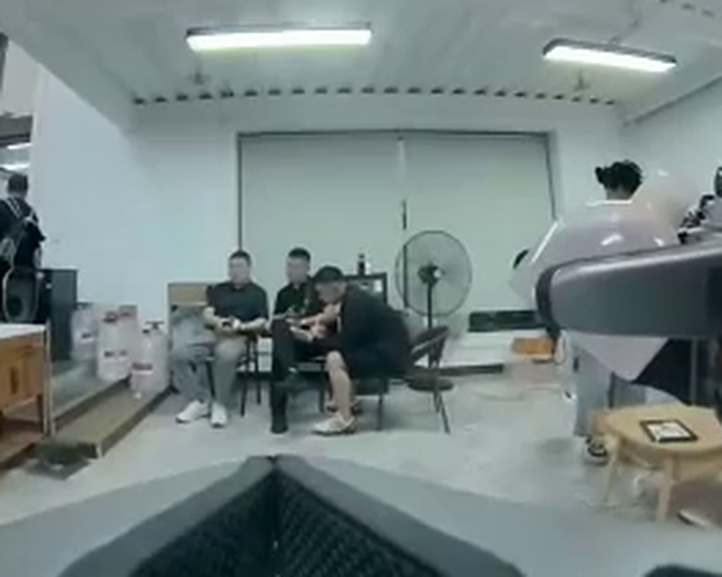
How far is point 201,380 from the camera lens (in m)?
2.94

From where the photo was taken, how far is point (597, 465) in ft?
6.80

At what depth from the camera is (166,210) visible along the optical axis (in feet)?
12.32

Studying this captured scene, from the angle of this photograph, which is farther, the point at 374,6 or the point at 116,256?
the point at 116,256

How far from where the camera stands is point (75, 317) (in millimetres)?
3189

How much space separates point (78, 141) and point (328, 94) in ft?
8.97

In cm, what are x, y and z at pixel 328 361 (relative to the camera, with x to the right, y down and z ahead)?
(-20.4, 47.1, 267.0)

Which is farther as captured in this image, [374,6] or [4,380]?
[374,6]

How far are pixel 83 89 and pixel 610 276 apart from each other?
3691 millimetres

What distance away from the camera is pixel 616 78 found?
375.5 centimetres

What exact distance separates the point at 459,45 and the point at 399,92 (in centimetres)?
108.2

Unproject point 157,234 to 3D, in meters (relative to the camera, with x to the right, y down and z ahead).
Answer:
(-2.007, -0.516, 3.750)

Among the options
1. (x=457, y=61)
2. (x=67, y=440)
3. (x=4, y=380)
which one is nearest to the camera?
(x=4, y=380)

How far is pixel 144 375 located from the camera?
2.98 metres

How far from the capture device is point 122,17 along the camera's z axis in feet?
6.94

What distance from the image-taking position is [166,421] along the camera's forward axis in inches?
104.22

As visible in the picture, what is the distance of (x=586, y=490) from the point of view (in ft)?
6.01

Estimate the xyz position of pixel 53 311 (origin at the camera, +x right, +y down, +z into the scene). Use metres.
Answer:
(-2.640, 0.266, 2.976)

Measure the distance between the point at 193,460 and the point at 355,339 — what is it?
122.9cm

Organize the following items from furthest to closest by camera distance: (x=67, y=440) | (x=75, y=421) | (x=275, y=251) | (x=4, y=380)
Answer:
(x=275, y=251) → (x=75, y=421) → (x=67, y=440) → (x=4, y=380)

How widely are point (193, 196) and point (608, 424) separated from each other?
3745 millimetres

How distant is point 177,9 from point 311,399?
9.938 feet

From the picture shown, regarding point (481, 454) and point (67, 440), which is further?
point (481, 454)
